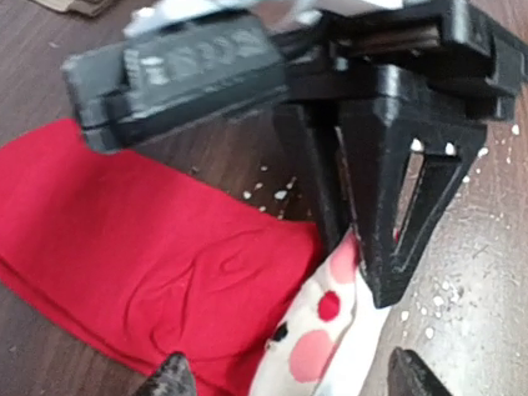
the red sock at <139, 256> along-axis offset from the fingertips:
7 cm.
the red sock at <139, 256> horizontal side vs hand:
Left.
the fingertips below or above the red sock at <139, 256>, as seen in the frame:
Below.
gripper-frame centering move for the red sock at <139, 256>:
6 cm left, then 2 cm down.
